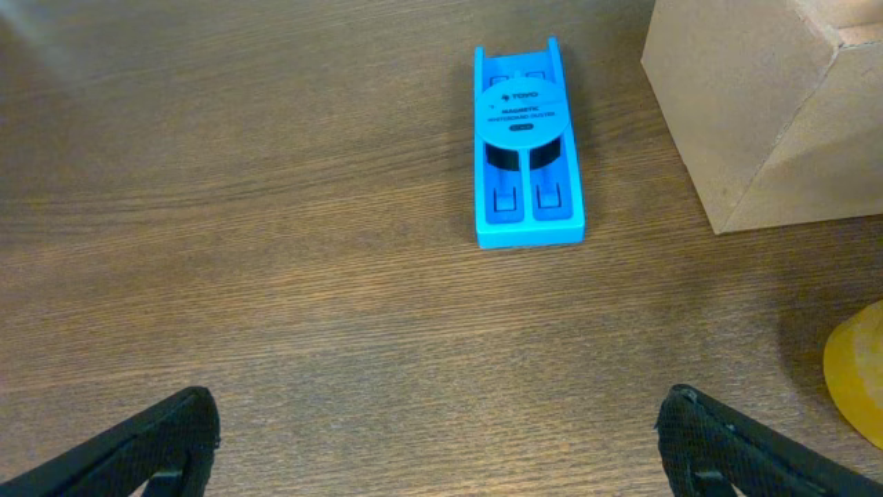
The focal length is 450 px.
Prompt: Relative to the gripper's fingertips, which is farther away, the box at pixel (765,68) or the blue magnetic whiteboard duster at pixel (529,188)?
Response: box

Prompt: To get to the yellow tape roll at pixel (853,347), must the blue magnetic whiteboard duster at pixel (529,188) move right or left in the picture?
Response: right

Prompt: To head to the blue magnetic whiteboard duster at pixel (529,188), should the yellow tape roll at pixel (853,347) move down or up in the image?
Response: up

